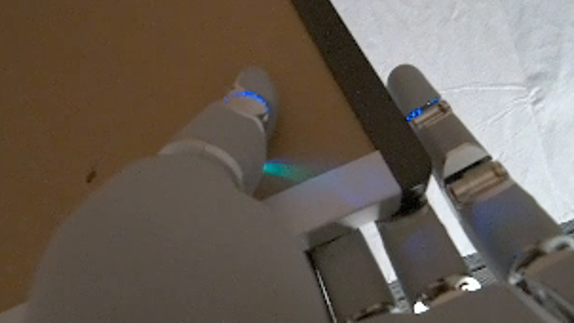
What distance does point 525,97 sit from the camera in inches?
25.40

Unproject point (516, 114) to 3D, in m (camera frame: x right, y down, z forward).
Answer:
(0.336, -0.059, 0.653)

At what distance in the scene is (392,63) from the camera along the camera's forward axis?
0.64 meters

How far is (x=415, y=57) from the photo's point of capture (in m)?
0.63

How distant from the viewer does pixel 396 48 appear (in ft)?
2.08

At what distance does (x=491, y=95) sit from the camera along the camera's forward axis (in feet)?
2.12

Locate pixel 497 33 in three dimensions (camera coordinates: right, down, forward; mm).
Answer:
(287, -159, 621)

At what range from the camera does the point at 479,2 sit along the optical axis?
61.0 cm

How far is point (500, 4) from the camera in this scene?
2.004ft

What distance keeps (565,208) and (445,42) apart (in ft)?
1.06

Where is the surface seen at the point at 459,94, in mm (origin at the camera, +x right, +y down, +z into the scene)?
(249, -87, 646)

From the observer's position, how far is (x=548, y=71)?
0.64m

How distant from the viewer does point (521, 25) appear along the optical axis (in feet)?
2.02
